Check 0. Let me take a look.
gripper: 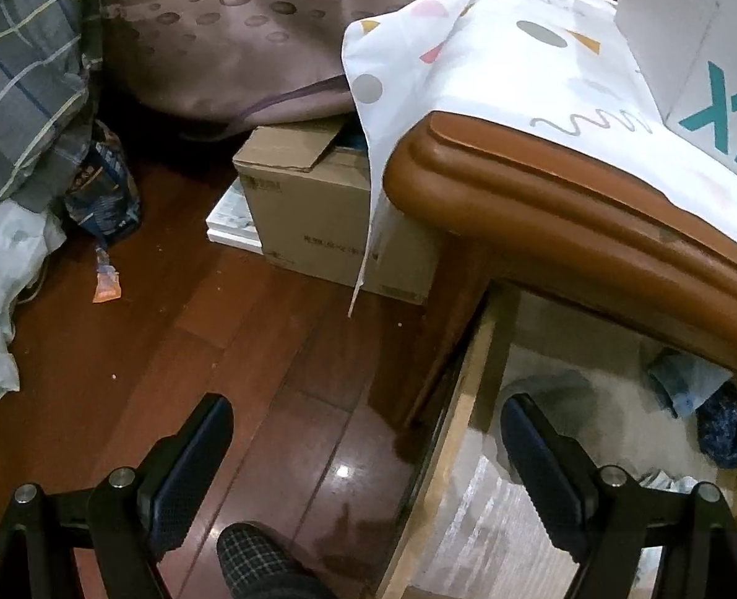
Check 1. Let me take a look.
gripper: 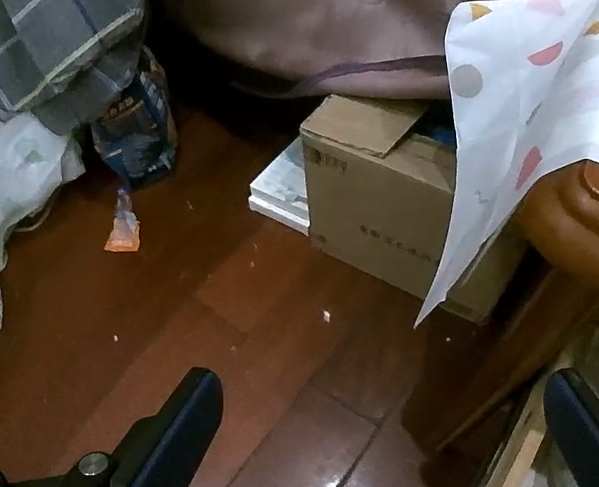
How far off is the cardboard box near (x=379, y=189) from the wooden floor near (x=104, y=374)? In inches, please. 19.1
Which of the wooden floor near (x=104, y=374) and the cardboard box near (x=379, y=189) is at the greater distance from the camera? wooden floor
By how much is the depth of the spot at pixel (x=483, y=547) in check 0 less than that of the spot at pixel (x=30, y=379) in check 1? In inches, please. 14.5
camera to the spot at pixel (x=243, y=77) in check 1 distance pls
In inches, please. 29.4
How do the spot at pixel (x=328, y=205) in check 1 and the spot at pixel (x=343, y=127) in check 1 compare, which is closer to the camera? spot at pixel (x=343, y=127) in check 1
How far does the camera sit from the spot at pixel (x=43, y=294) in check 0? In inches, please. 24.8
